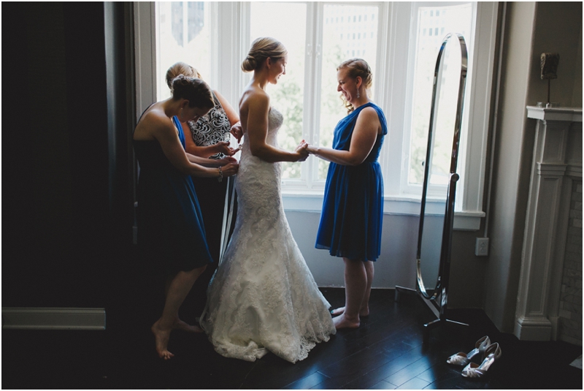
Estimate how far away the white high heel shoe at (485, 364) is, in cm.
253.3
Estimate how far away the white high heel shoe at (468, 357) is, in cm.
263.9
